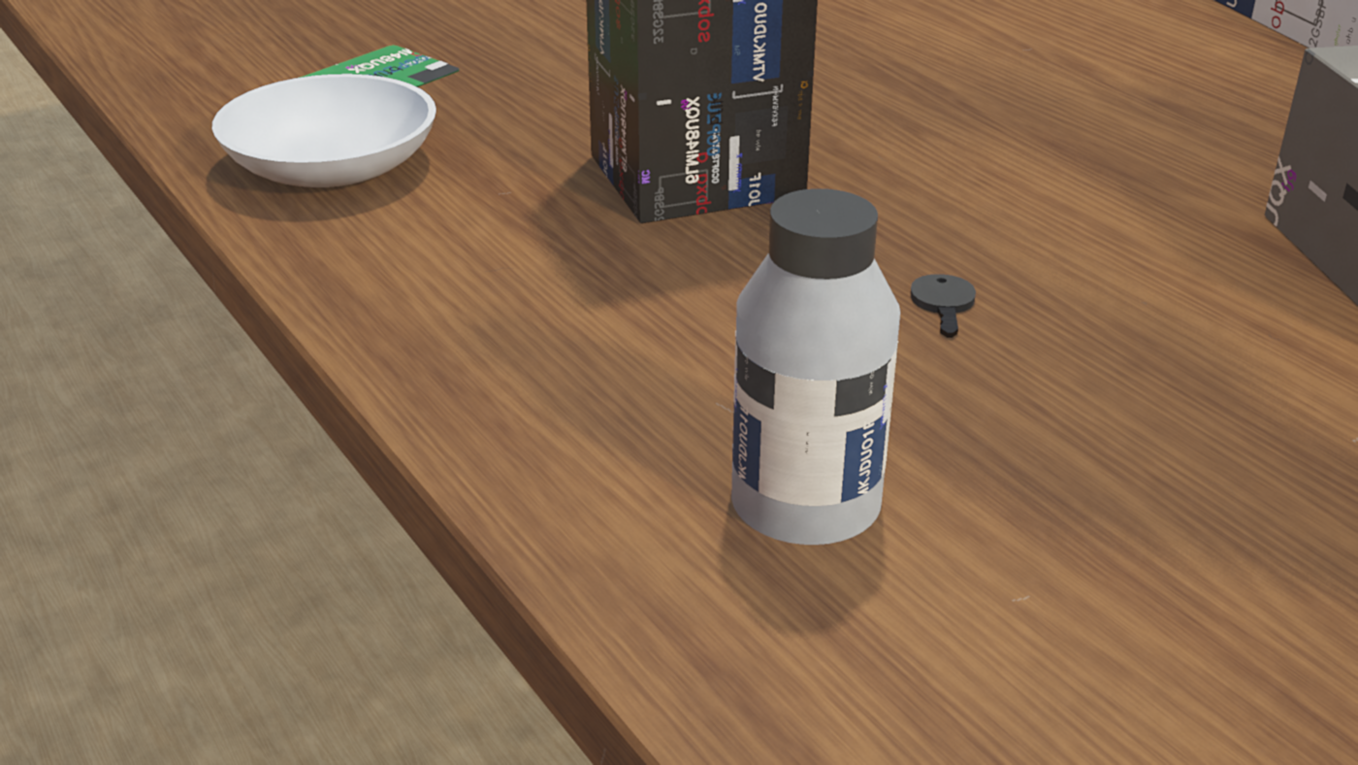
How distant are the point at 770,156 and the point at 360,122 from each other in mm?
202

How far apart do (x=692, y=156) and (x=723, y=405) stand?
145mm

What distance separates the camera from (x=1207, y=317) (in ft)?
1.842

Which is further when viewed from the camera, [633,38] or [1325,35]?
[1325,35]

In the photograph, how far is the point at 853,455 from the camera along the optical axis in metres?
0.434

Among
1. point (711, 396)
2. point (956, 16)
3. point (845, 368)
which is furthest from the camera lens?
point (956, 16)

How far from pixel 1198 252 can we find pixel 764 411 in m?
0.264

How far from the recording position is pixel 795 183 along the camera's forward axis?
0.640 metres

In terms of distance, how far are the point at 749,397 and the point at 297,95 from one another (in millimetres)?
357

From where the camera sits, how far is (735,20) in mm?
589

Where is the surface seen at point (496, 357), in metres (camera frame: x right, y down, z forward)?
(-0.066, -0.009, 0.537)

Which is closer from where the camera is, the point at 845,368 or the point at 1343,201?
the point at 845,368

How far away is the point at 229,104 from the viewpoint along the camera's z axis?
669mm

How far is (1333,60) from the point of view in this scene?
57.9cm

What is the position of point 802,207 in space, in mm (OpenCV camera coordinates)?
(35, -49, 416)

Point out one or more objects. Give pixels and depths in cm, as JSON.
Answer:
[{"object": "key", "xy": [944, 298], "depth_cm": 56.6}]

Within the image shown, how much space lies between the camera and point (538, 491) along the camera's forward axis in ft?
1.544

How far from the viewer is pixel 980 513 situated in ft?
1.516
